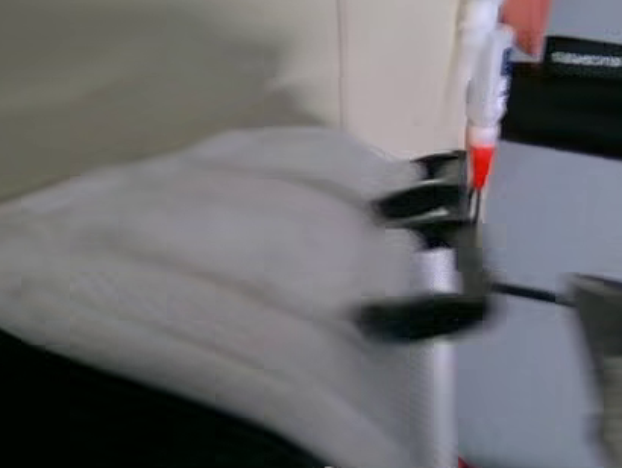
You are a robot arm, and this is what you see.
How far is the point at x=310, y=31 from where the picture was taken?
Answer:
19.5 cm
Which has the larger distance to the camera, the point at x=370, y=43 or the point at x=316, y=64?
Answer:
the point at x=370, y=43
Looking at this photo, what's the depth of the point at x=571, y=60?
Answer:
39.5 cm
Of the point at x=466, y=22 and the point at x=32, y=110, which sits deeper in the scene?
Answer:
the point at x=466, y=22
